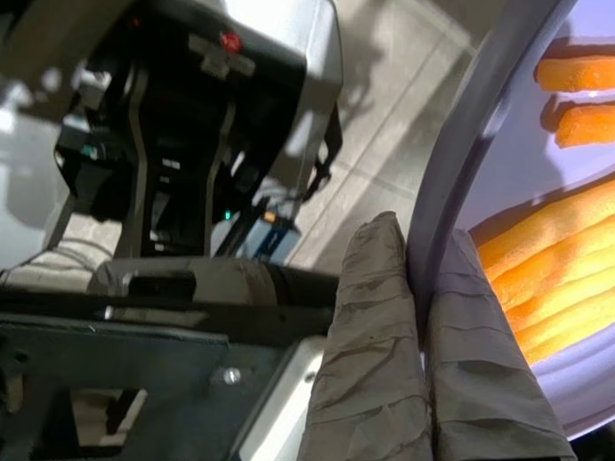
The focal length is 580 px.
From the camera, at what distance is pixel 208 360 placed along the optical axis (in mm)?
368

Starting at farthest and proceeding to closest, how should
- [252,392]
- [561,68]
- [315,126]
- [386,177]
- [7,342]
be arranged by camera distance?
[386,177]
[315,126]
[252,392]
[7,342]
[561,68]

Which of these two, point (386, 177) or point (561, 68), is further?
point (386, 177)

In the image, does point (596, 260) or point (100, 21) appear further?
point (100, 21)

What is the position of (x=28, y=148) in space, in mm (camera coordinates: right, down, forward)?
(-383, -112, 838)

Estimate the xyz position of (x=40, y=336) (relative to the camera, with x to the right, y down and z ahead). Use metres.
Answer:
(-0.136, 0.055, 0.303)

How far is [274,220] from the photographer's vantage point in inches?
41.69

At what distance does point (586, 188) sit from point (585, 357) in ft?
0.25

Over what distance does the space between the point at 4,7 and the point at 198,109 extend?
0.29 metres

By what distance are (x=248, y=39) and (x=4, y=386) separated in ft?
2.24

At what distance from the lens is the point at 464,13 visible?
120.6 centimetres

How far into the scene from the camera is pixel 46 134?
83.8 centimetres

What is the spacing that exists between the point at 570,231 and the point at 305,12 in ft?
2.65

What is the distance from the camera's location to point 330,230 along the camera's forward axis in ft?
4.85

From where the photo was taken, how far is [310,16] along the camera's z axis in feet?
2.93

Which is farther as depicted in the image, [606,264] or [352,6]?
[352,6]

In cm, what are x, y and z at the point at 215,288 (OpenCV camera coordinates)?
(-8.5, 5.5, 54.9)

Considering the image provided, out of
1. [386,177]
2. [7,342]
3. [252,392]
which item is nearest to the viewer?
[7,342]

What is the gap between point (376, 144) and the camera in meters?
1.35

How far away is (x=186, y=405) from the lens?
378 millimetres

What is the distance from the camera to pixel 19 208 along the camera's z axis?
0.89 m

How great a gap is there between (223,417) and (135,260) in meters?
0.41

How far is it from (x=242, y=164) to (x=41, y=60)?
374 mm
